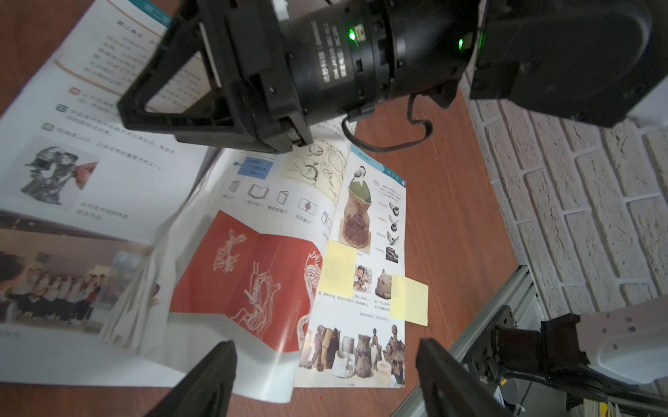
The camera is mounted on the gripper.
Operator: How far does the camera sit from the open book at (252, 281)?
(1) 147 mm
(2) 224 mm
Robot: 1
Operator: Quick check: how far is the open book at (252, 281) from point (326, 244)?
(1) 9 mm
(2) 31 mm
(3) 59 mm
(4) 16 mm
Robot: 3
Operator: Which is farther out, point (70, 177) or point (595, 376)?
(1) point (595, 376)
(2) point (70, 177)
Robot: 1
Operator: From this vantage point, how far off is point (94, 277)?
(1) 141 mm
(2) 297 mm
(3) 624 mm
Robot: 1
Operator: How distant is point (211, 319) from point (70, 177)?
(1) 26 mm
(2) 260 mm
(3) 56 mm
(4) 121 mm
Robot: 4
